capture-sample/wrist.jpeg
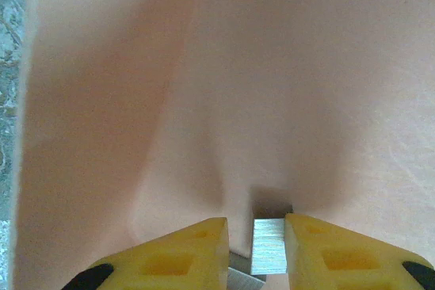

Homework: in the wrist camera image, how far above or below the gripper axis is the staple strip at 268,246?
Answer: down 9 mm
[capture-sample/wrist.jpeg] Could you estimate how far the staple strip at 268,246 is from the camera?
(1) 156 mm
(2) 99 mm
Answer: 2
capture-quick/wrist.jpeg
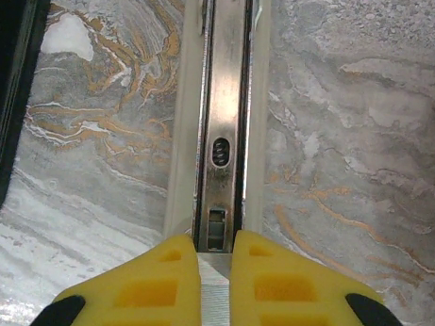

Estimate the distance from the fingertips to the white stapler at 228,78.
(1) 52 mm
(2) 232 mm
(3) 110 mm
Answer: 1
